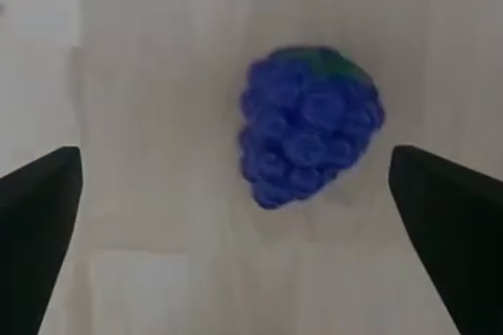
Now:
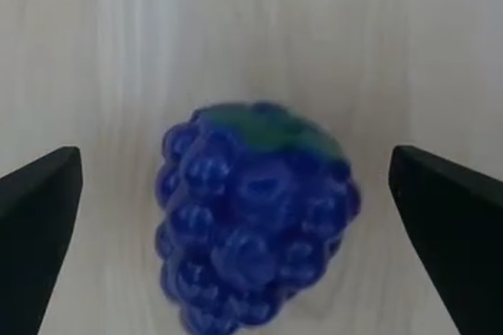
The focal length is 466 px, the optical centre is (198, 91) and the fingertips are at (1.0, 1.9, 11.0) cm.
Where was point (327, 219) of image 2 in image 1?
[361, 127]
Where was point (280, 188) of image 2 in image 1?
[329, 105]
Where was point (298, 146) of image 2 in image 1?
[343, 76]
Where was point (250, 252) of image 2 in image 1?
[310, 143]
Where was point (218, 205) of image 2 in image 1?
[288, 116]
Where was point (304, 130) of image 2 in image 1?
[347, 66]
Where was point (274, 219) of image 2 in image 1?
[326, 125]
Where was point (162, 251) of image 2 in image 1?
[243, 145]
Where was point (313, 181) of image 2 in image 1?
[352, 100]
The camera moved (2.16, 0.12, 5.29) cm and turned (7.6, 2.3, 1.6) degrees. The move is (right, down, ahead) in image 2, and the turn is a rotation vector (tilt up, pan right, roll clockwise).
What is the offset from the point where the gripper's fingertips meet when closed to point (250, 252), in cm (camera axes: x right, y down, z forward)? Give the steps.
In image 1: (310, 143)
Lens distortion: small
Without the rotation = (310, 143) rotated by (-7.6, -2.3, -1.6) degrees = (295, 203)
Disparity in y = 203 − 252 = -49 px
Pixels from centre = 203 − 91 = 112 px
Depth = (focal length × move down − pixels from centre × move ahead) / disparity = (466 × 0.12 − 112 × 5.29) / (-49) = (55.92 − 592.48) / (-49) = -536.56 / (-49) = 11.0 cm
Right of the camera = (x − centre x) × depth / focal length = (250 − 198) × 11.0 / 466 = 1.2 cm
Down from the camera = (y − centre y) × depth / focal length = (252 − 91) × 11.0 / 466 = 3.8 cm
Offset = (right, down, depth) − fingertips = (1.2, 3.8, 11.0) − (1.0, 1.9, 11.0) = (0.2, 1.9, 0.0) cm
Between the fingers? maybe
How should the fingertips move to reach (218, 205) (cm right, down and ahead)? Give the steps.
In image 1: (288, 116)
Lens distortion: small
Without the rotation = (288, 116) rotated by (-7.6, -2.3, -1.6) degrees = (272, 176)
Disparity in x = 272 − 218 = 54 px
Pixels from centre = 272 − 198 = 74 px
Depth = (focal length × move right − pixels from centre × move ahead) / disparity = (466 × 2.16 − 74 × 5.29) / 54 = (1006.56 − 391.46) / 54 = 615.1 / 54 = 11.4 cm
Right of the camera = (x − centre x) × depth / focal length = (218 − 198) × 11.4 / 466 = 0.5 cm
Down from the camera = (y − centre y) × depth / focal length = (205 − 91) × 11.4 / 466 = 2.8 cm
Offset = (right, down, depth) − fingertips = (0.5, 2.8, 11.4) − (1.0, 1.9, 11.0) = (-0.5, 0.9, 0.4) cm
Between the fingers? maybe
